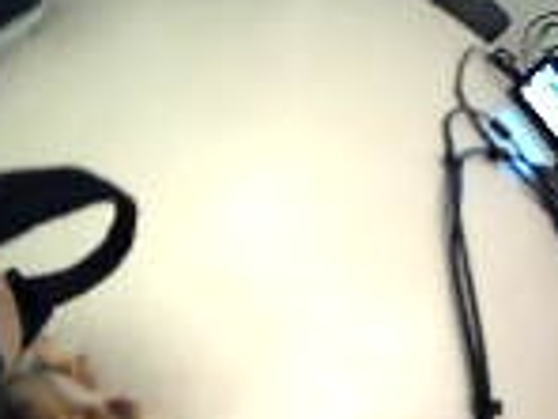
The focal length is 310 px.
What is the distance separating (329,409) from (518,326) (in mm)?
136

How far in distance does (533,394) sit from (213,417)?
0.18 meters

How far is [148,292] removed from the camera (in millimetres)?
115

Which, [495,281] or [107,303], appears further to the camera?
[495,281]

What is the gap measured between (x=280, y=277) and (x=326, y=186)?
57 millimetres

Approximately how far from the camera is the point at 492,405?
10.0 centimetres

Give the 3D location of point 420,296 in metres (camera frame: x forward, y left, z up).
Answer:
(0.135, -0.069, -0.039)

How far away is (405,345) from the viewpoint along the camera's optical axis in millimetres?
120

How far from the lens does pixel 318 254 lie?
0.14 meters

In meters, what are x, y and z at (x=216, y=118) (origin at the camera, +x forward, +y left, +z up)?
(0.174, 0.035, 0.053)

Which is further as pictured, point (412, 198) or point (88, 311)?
point (412, 198)

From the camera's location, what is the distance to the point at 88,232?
0.12 meters

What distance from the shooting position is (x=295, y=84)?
20.8 centimetres

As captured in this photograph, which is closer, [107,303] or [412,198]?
[107,303]

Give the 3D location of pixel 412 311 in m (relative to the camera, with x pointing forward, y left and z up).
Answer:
(0.130, -0.063, -0.045)

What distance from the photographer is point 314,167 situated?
166 millimetres

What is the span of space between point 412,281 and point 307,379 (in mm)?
72

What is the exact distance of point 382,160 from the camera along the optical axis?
0.595 ft

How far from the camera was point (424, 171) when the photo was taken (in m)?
0.18

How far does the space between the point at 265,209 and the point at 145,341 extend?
7.9 centimetres

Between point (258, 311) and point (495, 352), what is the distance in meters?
0.13
